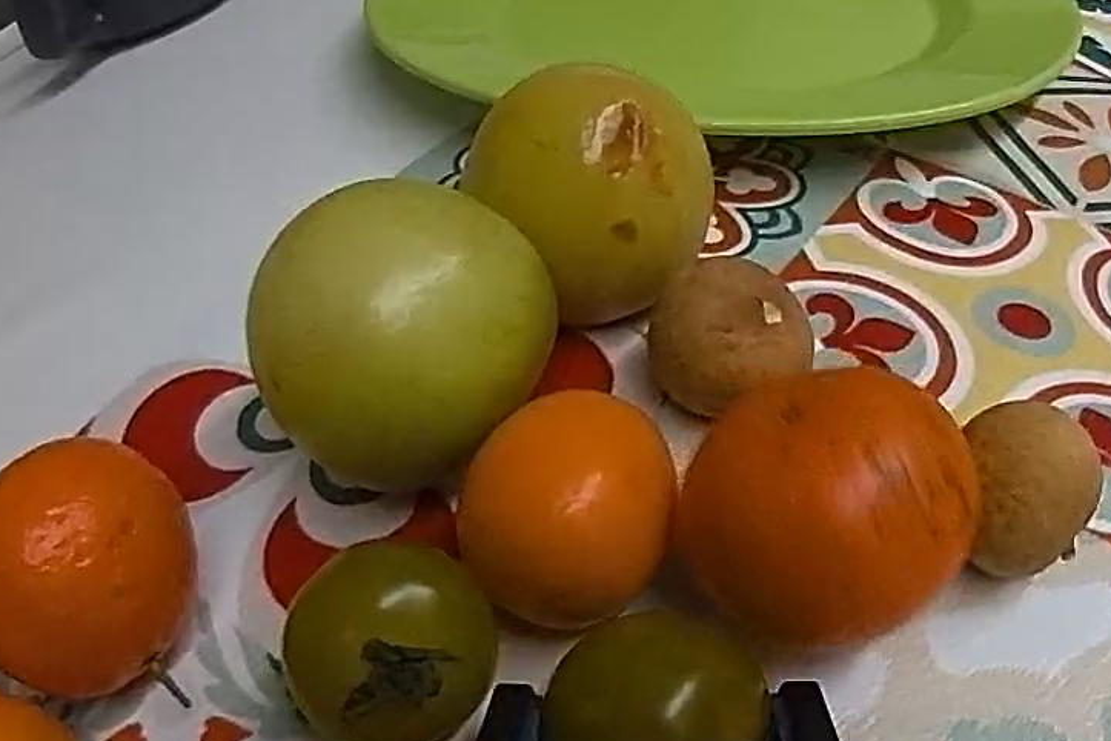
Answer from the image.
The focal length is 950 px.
So how far away from us is the orange fruit at pixel column 72, row 566 in this picture?
A) 11.3 cm
B) 2.9 cm
C) 5.7 cm
Answer:
A
I'd like to know the width of the small orange at pixel column 567, row 497.
A) 1.4 cm
B) 2.9 cm
C) 13.5 cm
D) 6.3 cm
Answer:
B
what's the real distance the orange fruit at pixel column 72, row 566 to the plate at pixel column 790, row 3
A) 26.1 cm
B) 16.2 cm
C) 41.9 cm
D) 10.1 cm
Answer:
A
